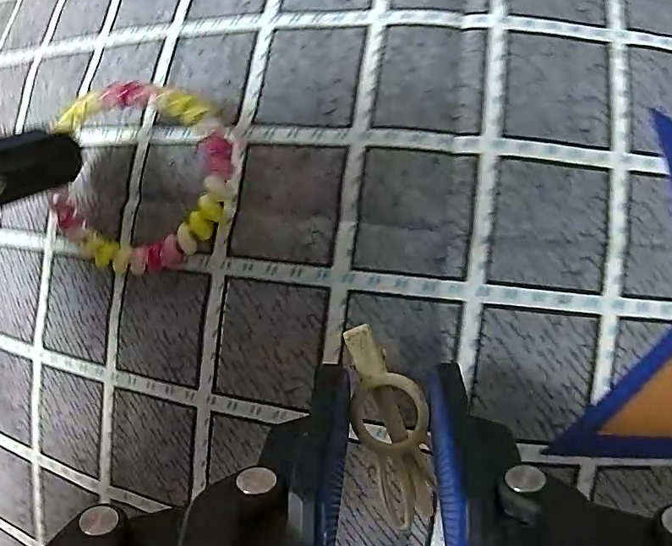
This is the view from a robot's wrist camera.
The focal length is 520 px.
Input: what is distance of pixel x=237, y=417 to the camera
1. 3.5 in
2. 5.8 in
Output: 2
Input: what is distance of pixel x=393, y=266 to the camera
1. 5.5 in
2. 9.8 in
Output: 1
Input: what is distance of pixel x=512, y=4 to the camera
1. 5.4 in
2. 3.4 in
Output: 1
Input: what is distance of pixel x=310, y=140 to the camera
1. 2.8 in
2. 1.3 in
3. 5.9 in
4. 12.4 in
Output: 3
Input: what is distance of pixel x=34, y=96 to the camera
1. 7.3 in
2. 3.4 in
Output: 1
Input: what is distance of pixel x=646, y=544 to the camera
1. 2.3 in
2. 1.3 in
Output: 1
